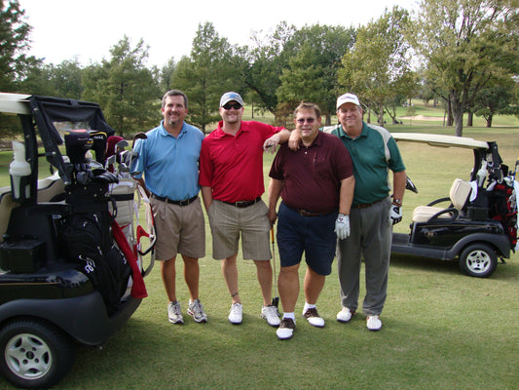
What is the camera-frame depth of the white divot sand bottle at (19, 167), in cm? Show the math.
Edge pixels: (19, 141), (19, 200)
Real span across the view ≈ 35.9 cm
Span in the image = 200 - 141 = 59 px
Focal length ≈ 440 px
Distance = focal length × real span / span in the image = 440 × 35.9 / 59 = 267.7 cm
